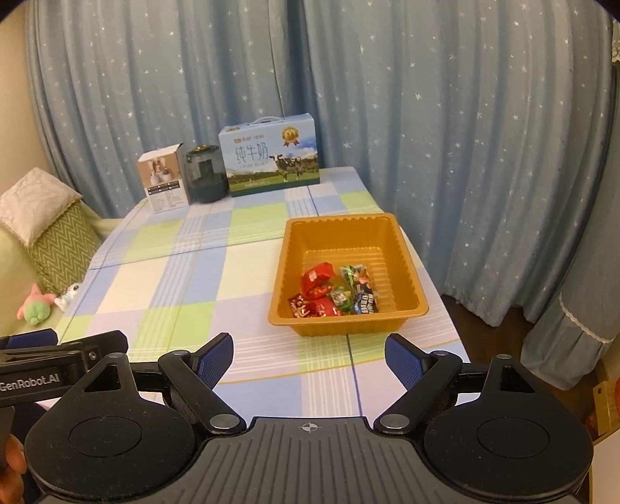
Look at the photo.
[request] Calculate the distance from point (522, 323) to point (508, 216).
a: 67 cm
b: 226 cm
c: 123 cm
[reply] a: 67 cm
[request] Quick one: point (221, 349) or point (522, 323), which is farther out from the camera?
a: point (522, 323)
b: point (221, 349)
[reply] a: point (522, 323)
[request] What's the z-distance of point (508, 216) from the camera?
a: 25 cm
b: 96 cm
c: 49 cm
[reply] b: 96 cm
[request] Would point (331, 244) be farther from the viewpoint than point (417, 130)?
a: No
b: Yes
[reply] a: No
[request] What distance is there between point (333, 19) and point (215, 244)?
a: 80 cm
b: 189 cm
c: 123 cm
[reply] a: 80 cm
